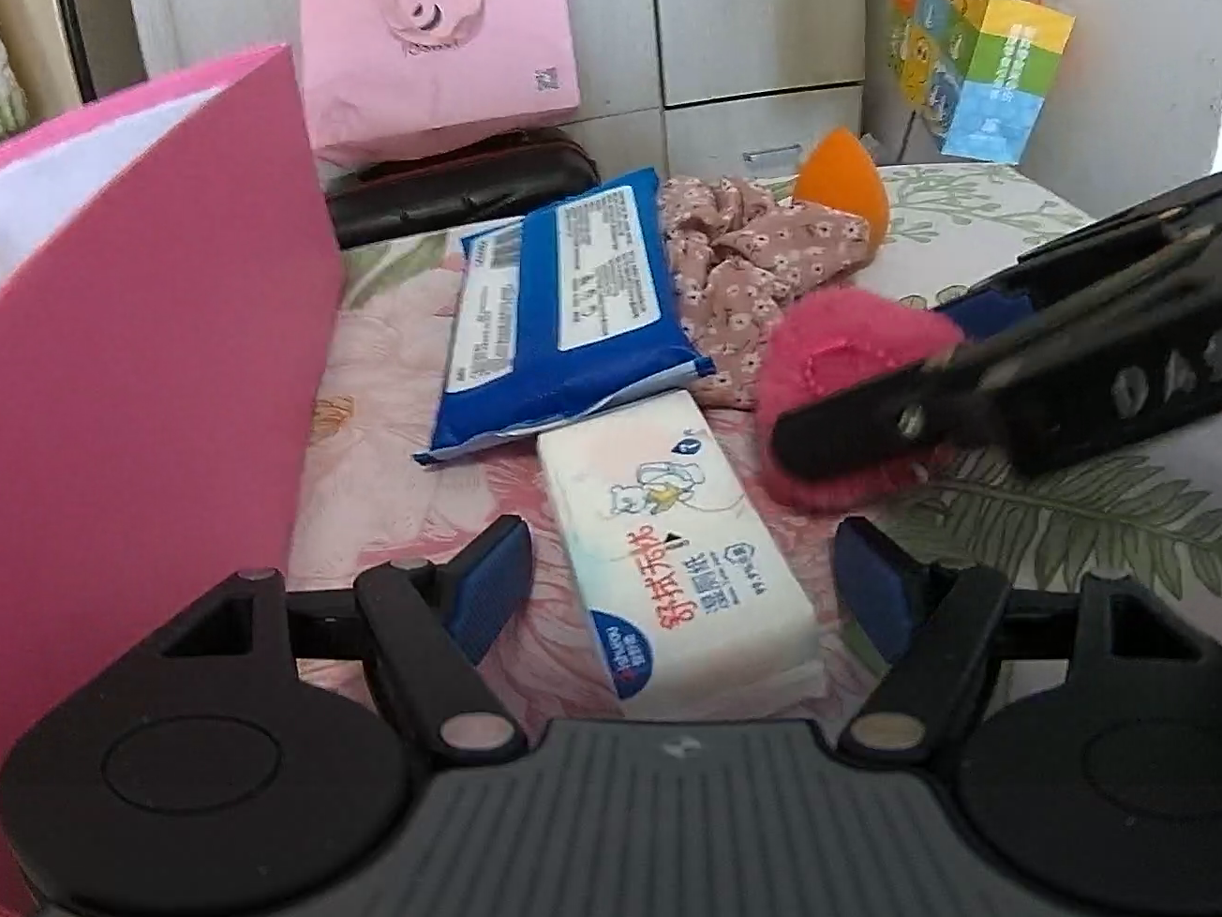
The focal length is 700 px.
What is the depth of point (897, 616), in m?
0.102
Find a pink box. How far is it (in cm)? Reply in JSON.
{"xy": [131, 276], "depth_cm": 10.5}
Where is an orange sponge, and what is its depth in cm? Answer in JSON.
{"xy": [839, 174], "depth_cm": 25.8}
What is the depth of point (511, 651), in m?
0.145
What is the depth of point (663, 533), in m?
0.148
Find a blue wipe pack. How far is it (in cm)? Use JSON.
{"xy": [568, 326], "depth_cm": 20.4}
